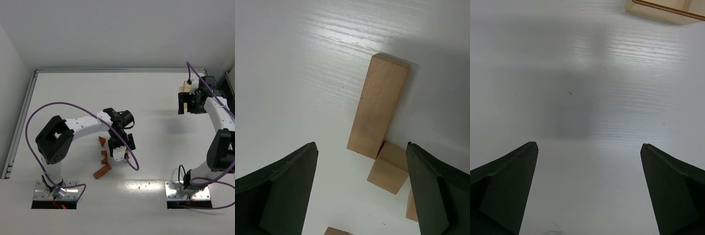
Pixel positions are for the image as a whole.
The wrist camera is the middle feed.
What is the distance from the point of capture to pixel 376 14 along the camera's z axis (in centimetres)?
16.0

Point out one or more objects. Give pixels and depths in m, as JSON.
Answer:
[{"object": "tan bar", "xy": [378, 107], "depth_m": 0.173}, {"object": "small tan cube", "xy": [388, 166], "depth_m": 0.176}]

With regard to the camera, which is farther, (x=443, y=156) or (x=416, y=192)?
(x=443, y=156)

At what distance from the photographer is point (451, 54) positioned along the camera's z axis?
15.3cm

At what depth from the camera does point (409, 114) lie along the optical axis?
18.2cm

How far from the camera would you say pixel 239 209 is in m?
0.07

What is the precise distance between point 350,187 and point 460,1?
0.20m

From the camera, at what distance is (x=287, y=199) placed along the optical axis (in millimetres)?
100

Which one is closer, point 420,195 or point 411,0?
point 420,195

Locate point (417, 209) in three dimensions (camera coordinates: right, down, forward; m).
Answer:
(0.036, 0.051, 0.115)

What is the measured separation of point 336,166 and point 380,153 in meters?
0.07

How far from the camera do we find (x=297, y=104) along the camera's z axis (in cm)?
21.7

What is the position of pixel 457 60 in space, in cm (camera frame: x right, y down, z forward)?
(7.8, -4.2, 15.3)

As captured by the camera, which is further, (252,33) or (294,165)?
(252,33)

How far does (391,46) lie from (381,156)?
90 millimetres

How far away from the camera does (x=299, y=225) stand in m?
0.12

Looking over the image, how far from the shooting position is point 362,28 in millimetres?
167

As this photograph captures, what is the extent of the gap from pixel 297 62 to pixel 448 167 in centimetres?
15.8
